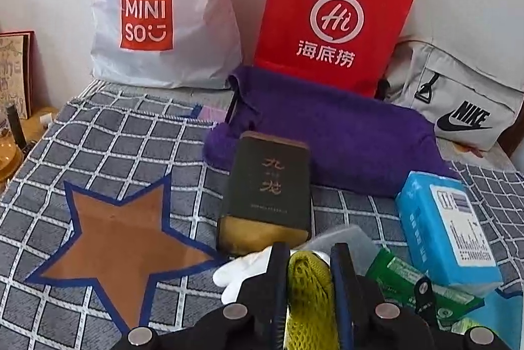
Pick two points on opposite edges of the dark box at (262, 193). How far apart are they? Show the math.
Physical span ≈ 7.9 cm
Endpoints: (223, 193), (310, 193)
Apparent span = 310 - 223 = 87 px
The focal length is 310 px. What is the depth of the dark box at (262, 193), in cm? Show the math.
Distance from the camera = focal length · physical span / apparent span = 310 · 7.9 / 87 = 28.1 cm
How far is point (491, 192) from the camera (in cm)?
51.7
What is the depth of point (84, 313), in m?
0.19
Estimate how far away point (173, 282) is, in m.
0.24
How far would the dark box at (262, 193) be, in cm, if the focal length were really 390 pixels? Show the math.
Distance from the camera = focal length · physical span / apparent span = 390 · 7.9 / 87 = 35.4 cm
